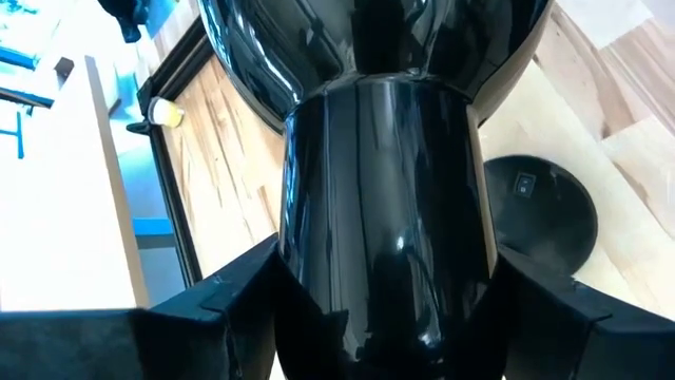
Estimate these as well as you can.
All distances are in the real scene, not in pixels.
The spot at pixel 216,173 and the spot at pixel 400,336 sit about 58 cm from each other.
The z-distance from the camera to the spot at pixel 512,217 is 31 cm.
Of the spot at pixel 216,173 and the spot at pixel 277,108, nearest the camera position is the spot at pixel 277,108.
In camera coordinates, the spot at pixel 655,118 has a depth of 28 cm.
